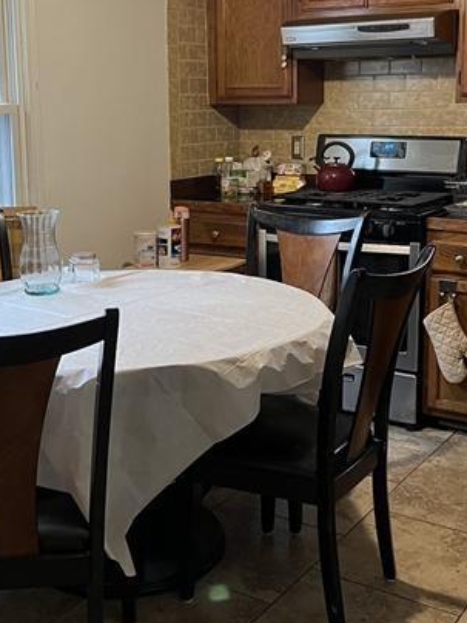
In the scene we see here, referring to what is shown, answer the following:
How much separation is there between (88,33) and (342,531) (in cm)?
233

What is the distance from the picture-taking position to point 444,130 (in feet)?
13.4

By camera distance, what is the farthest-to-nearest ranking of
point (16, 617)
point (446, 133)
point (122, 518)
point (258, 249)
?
point (446, 133), point (258, 249), point (16, 617), point (122, 518)

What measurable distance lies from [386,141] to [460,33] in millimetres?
668

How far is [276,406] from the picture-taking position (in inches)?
98.4

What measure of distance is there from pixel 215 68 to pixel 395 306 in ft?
8.57

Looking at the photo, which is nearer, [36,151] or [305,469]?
[305,469]

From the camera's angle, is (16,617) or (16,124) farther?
(16,124)

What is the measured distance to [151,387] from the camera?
6.38ft

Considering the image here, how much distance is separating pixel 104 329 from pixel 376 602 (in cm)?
126

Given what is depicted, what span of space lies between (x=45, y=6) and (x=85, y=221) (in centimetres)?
93

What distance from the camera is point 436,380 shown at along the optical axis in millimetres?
3616

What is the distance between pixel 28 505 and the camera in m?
1.77

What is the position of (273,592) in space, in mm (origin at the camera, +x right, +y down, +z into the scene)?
(114, 788, 2472)

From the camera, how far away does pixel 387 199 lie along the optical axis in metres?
3.68

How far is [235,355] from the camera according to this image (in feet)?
6.67

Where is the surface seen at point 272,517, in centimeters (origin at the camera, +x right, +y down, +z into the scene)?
(12, 66, 280)

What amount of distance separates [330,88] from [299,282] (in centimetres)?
169

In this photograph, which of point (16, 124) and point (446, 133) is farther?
point (446, 133)

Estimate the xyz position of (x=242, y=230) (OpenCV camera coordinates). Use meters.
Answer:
(0.05, -0.39, 4.09)

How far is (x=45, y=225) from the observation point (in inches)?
103

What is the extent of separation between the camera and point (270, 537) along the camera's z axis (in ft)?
9.11

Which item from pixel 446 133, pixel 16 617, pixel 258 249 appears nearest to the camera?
pixel 16 617
